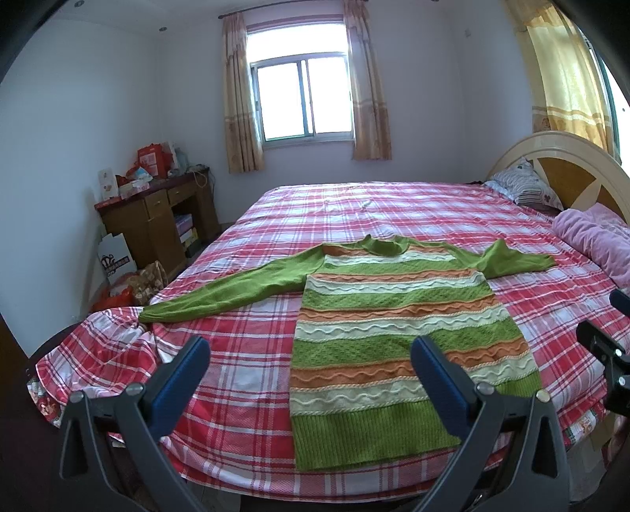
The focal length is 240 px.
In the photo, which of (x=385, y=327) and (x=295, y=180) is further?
(x=295, y=180)

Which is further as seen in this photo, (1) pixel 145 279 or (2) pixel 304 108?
(2) pixel 304 108

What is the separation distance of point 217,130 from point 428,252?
97.57 inches

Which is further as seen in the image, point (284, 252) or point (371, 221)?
point (371, 221)

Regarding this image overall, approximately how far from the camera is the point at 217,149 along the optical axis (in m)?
2.235

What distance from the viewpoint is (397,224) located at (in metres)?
0.790

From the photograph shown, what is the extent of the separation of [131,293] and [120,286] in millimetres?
185

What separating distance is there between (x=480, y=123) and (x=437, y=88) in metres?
0.582

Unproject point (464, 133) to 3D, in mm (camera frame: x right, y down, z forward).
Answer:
(1686, -1470, 1887)

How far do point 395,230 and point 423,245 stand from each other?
0.142 meters

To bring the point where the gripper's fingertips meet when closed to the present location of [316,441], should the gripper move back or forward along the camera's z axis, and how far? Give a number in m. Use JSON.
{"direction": "forward", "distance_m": 0.115}

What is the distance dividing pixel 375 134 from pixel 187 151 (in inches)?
79.79

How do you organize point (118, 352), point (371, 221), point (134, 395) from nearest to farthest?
1. point (134, 395)
2. point (118, 352)
3. point (371, 221)

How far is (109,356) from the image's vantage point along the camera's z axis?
326mm

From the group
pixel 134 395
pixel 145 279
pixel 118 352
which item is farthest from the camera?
pixel 145 279

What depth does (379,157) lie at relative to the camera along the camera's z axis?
2.076 metres

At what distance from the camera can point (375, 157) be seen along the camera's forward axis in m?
2.070

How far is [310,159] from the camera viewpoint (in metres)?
2.269

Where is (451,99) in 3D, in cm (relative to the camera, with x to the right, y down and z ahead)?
(151.5, -180.0, 172.5)

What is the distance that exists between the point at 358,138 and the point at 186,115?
1.902m

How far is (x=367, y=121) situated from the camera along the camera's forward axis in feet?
6.357

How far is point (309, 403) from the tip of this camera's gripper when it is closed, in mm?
211

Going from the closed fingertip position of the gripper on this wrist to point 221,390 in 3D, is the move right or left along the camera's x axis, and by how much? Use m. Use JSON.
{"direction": "left", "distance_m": 0.130}

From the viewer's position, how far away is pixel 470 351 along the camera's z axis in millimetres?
304

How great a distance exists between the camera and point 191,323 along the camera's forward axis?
1.383 feet

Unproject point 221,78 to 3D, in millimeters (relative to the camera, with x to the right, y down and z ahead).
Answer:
(-917, -2029, 1840)

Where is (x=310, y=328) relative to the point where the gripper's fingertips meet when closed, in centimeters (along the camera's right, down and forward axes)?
(0.4, 6.4, 26.4)
